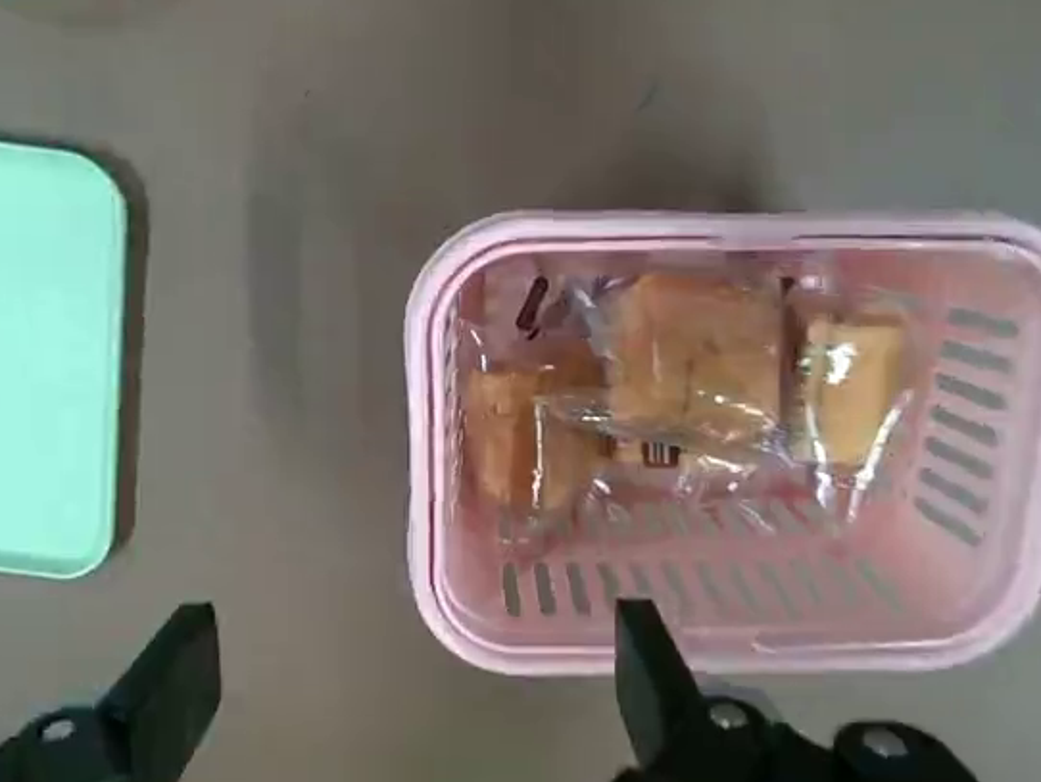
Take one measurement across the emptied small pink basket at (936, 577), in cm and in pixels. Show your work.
True size ≈ 19.3 cm
Opposite edges: (740, 216), (740, 671)
Size in pixels = 671 − 216 = 455 px
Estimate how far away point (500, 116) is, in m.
0.420
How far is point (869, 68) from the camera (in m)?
0.413
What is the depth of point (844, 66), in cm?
41.3
